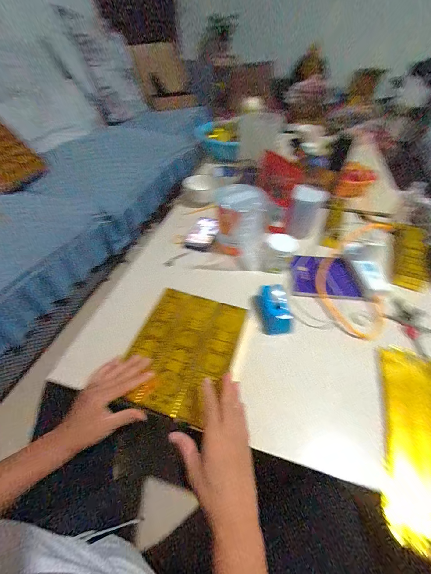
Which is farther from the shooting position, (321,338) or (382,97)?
(382,97)

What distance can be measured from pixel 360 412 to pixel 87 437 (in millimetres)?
468

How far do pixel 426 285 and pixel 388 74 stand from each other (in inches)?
77.35

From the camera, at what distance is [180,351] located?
470 millimetres

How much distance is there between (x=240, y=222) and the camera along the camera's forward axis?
65.8cm

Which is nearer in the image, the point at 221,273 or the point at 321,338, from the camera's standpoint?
the point at 321,338

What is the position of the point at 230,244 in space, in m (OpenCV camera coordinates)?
(0.043, -0.122, 0.685)

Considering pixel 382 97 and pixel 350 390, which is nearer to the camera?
pixel 350 390

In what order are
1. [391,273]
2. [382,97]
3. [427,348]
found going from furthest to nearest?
[382,97] → [391,273] → [427,348]

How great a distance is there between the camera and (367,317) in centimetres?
56.3

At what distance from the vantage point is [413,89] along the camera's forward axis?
1.68m

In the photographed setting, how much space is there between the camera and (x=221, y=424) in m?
0.33

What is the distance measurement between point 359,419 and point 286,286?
1.068ft

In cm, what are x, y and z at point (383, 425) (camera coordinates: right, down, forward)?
(29.9, 24.6, 42.2)

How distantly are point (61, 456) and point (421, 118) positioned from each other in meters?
2.78

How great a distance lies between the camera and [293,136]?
132.9 centimetres

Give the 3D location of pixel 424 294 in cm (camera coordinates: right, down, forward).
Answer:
(51.9, 1.9, 59.2)

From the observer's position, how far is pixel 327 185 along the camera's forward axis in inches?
34.89

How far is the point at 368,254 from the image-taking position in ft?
2.08

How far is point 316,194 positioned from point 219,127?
602 millimetres

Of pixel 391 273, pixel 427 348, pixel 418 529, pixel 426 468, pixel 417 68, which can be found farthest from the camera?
pixel 417 68

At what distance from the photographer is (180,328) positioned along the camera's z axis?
504 millimetres

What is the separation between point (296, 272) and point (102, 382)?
513 mm
